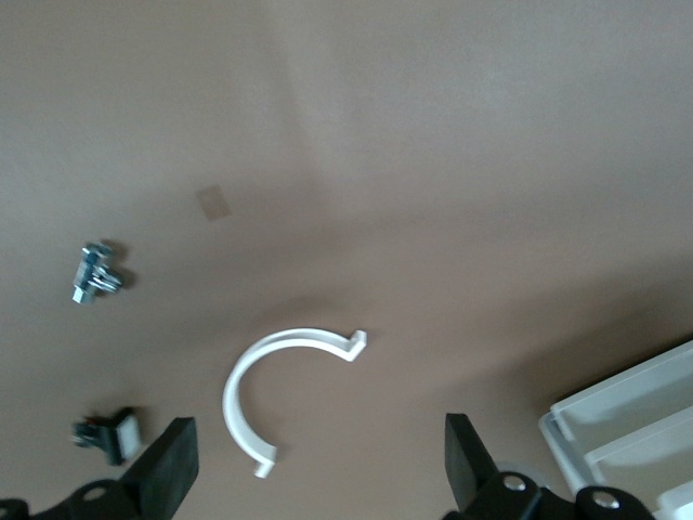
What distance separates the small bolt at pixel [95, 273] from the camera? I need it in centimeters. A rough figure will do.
39 centimeters
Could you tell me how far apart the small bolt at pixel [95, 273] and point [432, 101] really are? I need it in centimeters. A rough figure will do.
35 centimeters
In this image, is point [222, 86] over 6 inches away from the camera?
Yep
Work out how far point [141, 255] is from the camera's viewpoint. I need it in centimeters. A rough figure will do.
40 centimeters
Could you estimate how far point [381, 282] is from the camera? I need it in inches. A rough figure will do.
16 inches
